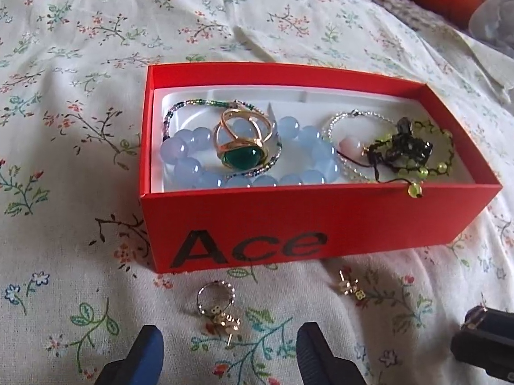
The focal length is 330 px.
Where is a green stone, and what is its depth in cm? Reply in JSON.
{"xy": [248, 157], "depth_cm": 14.0}
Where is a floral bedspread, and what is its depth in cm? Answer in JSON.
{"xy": [14, 278], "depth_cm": 13.1}
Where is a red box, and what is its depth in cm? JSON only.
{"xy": [215, 228], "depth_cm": 12.8}
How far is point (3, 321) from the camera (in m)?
0.119
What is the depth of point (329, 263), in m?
0.168
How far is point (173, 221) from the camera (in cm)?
12.0
